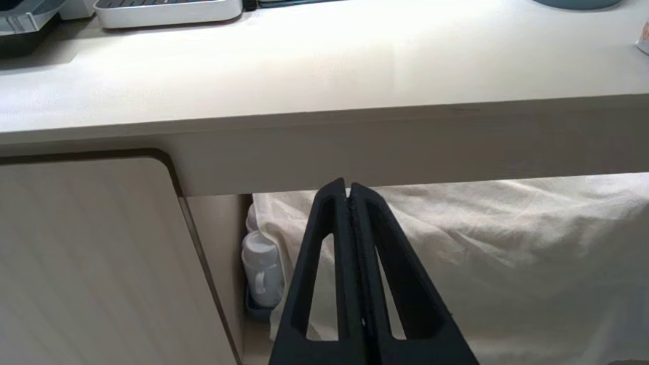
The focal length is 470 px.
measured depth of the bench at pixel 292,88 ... 49.1 centimeters
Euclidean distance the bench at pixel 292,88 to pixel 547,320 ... 60.8 centimeters
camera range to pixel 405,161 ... 49.8 centimeters
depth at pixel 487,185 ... 79.6 centimeters
